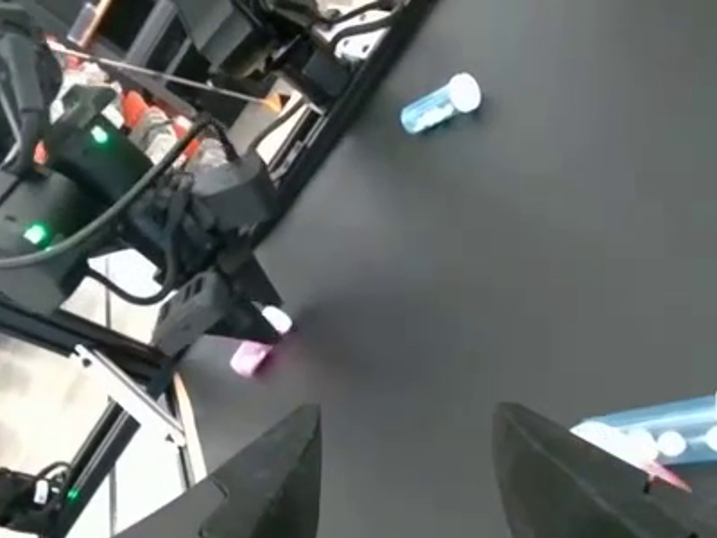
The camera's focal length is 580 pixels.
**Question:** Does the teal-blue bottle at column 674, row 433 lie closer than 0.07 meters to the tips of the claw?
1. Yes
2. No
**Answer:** 2

